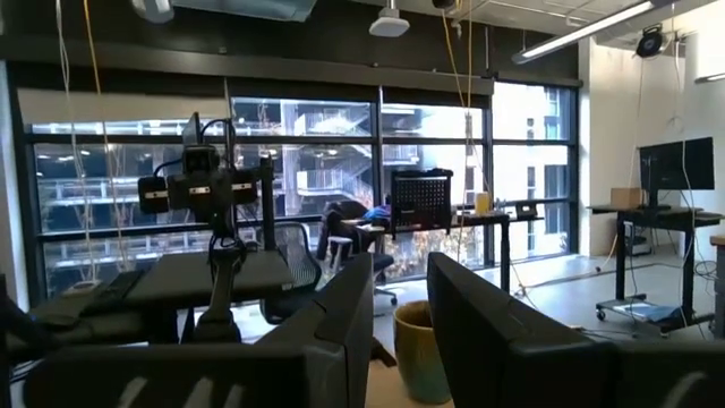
what's the real distance the spot at 409,295 to the spot at 204,54
Report lengths in centimetres. Digits only.
305

Range to the spot at 613,285? Report lengths in centimetres. Digits only.
408

Seen from the camera, which is farther off, the spot at 204,54 or the spot at 431,354?
spot at 204,54

Relative to the camera, is the spot at 144,130 farther off than the spot at 544,296?
No.

